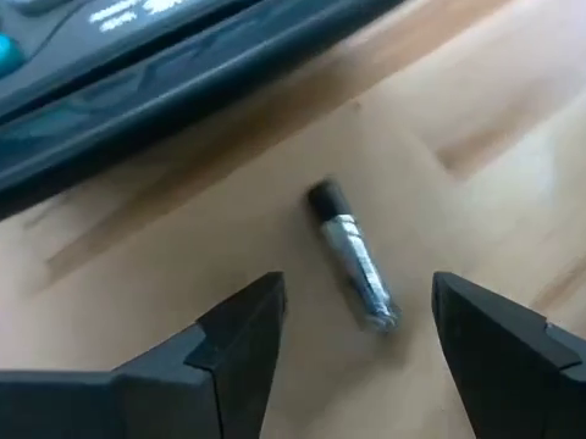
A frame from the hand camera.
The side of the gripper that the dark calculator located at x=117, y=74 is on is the left.
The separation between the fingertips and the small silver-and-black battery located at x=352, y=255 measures 1.1 cm.
